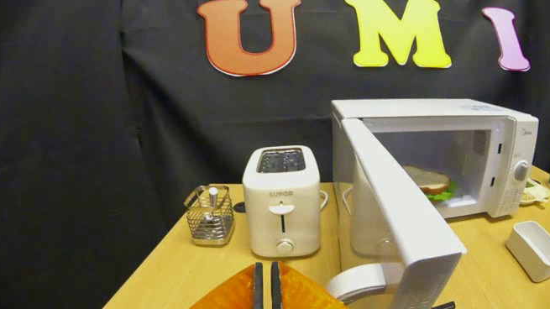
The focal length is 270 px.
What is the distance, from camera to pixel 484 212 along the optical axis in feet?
1.439

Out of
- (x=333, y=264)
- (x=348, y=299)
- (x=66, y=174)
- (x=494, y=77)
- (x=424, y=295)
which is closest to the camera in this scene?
(x=424, y=295)

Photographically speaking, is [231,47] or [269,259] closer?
[269,259]

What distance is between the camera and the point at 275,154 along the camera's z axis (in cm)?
51.6

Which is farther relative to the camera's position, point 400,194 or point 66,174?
point 66,174

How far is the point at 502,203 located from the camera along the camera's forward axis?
399 millimetres

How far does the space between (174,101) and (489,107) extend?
2.768 feet

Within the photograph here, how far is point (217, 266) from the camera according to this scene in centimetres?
40.1

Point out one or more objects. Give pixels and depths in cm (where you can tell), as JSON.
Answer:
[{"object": "white microwave oven", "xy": [500, 136], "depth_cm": 38.6}, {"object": "white toaster", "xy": [282, 201], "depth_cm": 38.7}, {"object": "sandwich", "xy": [429, 180], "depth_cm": 48.4}, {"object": "empty white tray", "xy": [536, 250]}, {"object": "wire basket", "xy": [210, 217]}]

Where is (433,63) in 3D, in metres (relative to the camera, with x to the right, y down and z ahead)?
(0.530, -0.344, 0.738)

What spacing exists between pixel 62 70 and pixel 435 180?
0.945 meters

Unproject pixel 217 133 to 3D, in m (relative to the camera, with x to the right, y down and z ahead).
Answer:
(-0.173, -0.072, 0.786)

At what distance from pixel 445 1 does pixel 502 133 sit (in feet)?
2.178

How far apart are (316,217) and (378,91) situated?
1.835 ft

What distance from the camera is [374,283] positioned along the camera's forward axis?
0.393 ft

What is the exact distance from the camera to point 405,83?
76.5cm

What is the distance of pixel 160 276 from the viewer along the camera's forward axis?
36.4 centimetres

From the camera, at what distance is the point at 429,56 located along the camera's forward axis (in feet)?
2.411
